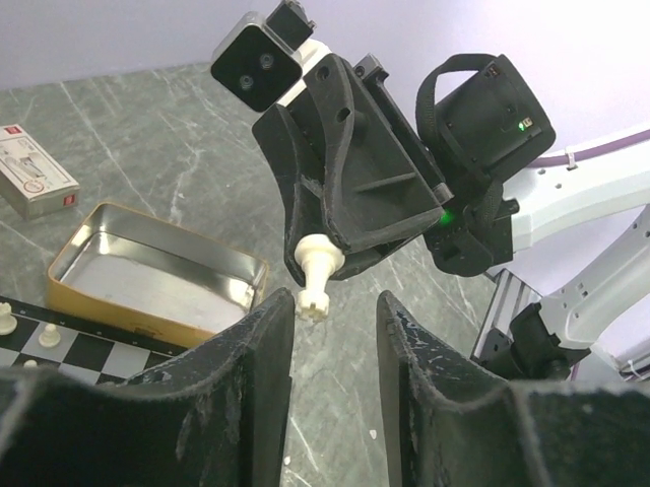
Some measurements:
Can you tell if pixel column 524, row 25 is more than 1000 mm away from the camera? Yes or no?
no
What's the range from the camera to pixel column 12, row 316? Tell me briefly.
384 mm.
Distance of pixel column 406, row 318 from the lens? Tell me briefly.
Close to 115 mm.
